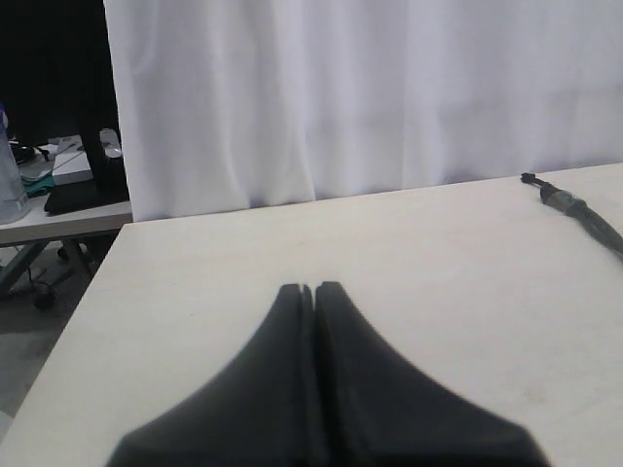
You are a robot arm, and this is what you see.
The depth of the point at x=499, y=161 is 0.730m.
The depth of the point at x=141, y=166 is 0.671m.
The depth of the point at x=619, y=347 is 0.397m.
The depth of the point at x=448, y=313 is 0.455m.
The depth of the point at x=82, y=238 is 0.817m.
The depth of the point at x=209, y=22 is 0.589m.
